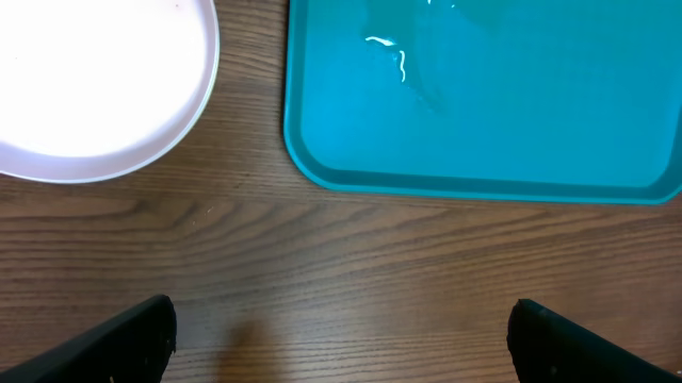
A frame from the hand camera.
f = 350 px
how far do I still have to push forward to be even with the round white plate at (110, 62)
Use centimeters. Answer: 17.2 centimeters
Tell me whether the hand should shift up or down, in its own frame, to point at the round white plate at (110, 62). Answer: up
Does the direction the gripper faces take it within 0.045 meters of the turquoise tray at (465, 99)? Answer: no
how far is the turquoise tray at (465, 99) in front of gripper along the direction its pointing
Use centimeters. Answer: 22.9 centimeters
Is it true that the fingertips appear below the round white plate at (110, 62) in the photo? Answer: yes
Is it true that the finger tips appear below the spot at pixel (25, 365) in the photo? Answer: no
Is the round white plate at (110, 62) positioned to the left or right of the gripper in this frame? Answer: left
